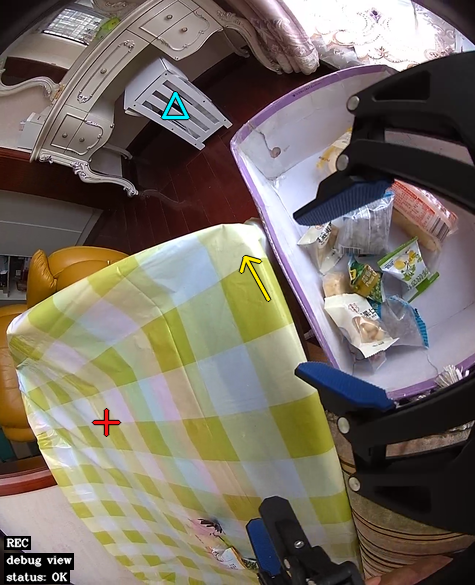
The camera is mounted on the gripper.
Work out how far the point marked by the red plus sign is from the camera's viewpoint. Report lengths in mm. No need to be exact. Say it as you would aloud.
Two hundred ninety-two millimetres.

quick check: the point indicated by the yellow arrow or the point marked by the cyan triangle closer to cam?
The point indicated by the yellow arrow.

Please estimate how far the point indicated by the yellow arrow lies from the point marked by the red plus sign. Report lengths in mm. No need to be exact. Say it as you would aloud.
Three hundred sixty-three millimetres.

